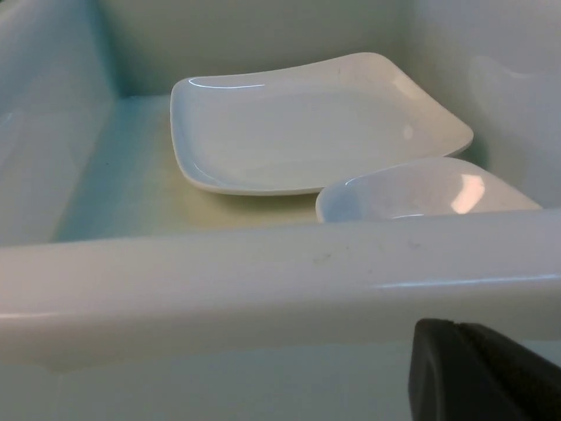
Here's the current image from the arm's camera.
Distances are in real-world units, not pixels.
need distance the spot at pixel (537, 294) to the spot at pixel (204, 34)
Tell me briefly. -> Best guess: 0.495 metres.
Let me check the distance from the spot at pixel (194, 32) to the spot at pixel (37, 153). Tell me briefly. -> About 0.237 metres, straight-line.
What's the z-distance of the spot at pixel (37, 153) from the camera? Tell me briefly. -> Roughly 0.392 metres.
